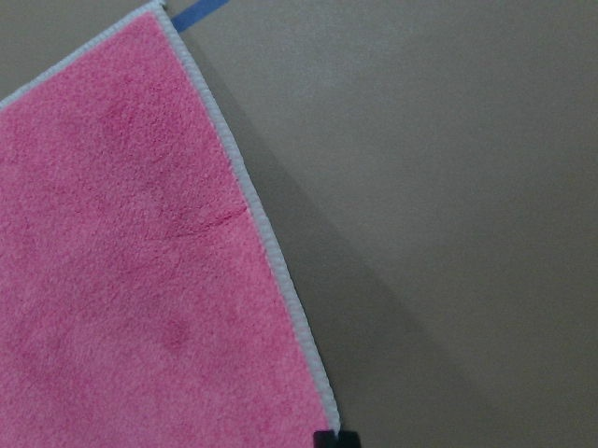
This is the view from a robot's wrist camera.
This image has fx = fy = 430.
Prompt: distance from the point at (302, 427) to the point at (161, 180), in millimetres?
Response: 135 millimetres.

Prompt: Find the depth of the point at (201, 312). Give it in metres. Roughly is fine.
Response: 0.21 metres.

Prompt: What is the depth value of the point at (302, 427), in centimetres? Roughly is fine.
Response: 19 centimetres.

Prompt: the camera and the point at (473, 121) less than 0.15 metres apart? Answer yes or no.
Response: No.

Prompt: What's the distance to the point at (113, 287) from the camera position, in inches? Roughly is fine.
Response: 8 inches.

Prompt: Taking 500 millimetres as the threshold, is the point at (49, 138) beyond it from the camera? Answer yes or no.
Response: No.

